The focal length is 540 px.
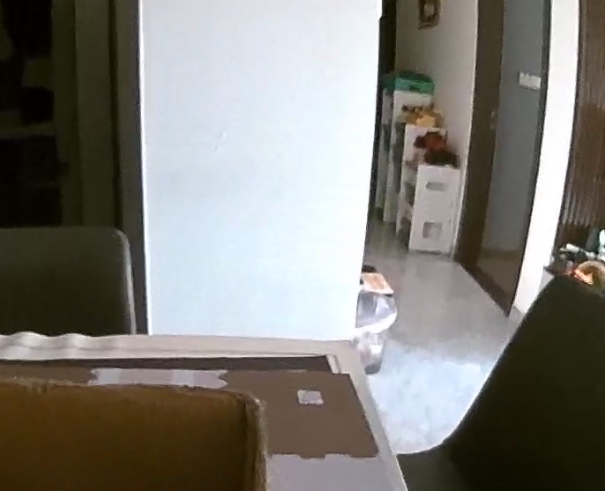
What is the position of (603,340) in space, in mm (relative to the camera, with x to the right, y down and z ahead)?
(416, 104, 655)

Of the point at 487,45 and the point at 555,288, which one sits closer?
the point at 555,288

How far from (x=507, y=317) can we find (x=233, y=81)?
2.127m

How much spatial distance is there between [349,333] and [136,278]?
0.644 meters

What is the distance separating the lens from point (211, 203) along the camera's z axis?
1438 mm

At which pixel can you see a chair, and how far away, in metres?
(582,457), 0.607 metres

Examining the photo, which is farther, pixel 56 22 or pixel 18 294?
pixel 56 22

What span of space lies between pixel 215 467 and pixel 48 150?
154.6 centimetres

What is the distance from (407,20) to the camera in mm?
4432

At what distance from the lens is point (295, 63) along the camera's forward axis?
1.358 meters

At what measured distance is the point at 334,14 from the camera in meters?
1.331

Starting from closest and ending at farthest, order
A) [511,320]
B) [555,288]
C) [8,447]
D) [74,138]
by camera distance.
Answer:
[8,447] < [555,288] < [74,138] < [511,320]

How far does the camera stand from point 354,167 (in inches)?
57.47

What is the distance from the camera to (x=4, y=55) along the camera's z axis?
1495mm

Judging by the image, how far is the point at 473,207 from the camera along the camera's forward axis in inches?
141.09

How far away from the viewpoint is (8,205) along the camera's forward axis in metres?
1.675

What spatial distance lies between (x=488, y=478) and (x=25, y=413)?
26.74 inches

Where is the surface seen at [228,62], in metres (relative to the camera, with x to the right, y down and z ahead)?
(-0.168, -0.474, 1.335)
